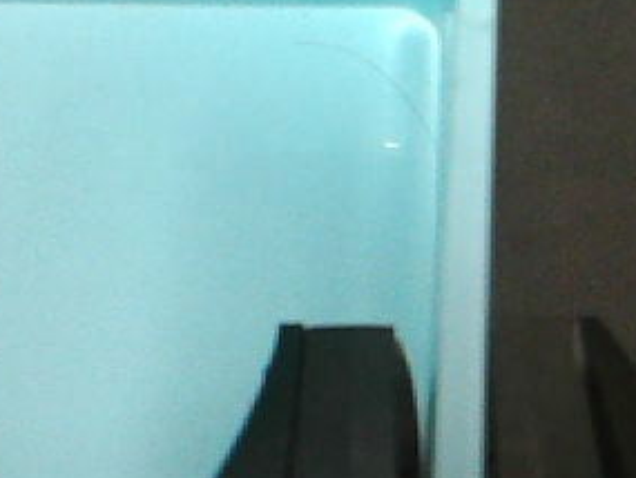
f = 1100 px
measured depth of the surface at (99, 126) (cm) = 22.5
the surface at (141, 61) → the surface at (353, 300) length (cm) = 6.6
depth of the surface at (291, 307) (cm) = 22.0
